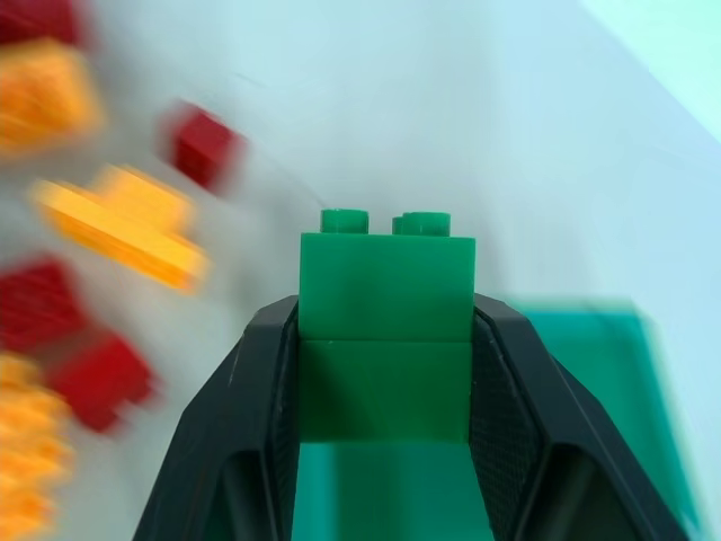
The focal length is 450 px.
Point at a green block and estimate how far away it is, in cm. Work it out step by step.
Location: (366, 391)
Edges: (384, 439), (385, 341)
Span in the image = sqrt((385 - 384)^2 + (439 - 341)^2) = 98 px
True span ≈ 1.8 cm
Distance from the camera = focal length * true span / span in the image = 450 * 1.8 / 98 = 8.3 cm
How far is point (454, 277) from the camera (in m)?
0.08
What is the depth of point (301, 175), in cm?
22.7
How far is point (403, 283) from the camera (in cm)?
8.0
